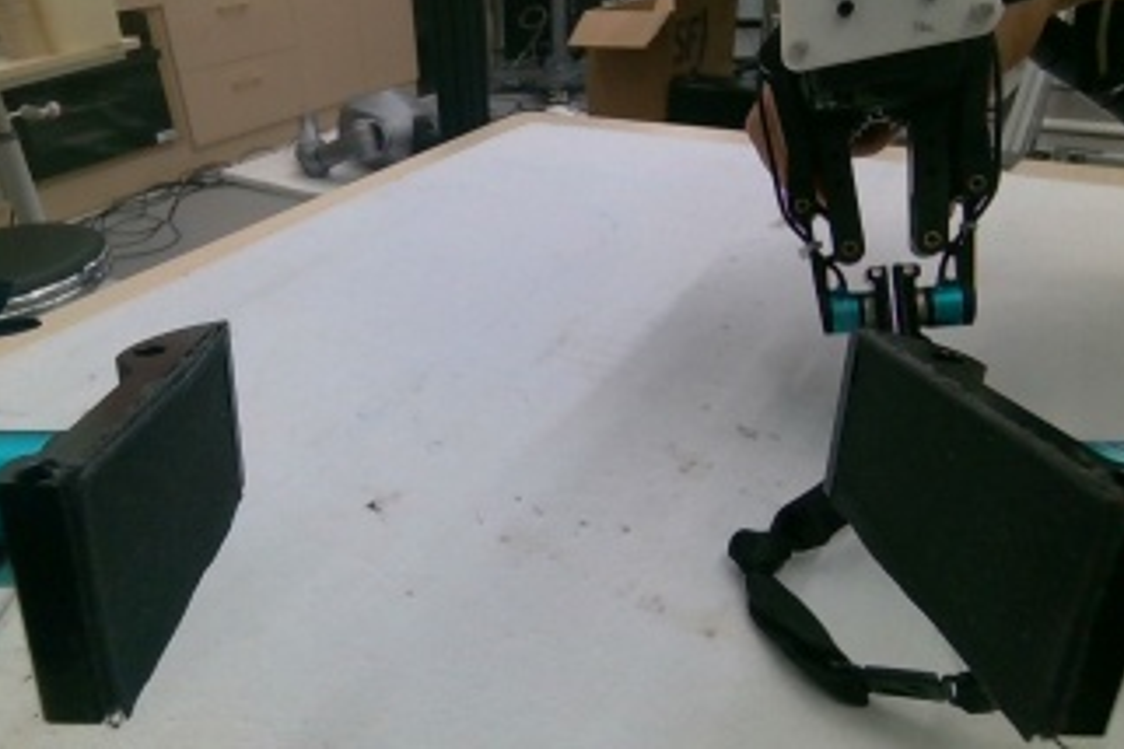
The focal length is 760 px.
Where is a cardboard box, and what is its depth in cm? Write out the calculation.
Position in the image: (663, 36)
Edge pixels: (585, 84), (732, 17)
Size in pixels = sqrt((732 - 585)^2 + (84 - 17)^2) = 162 px
Real size: about 50.3 cm
Depth = focal length * real size / size in pixels = 760 * 50.3 / 162 = 236.0 cm
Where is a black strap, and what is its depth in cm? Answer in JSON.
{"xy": [807, 523], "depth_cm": 23.2}
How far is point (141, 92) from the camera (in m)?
2.707
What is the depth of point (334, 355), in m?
0.370
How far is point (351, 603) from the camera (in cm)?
23.6
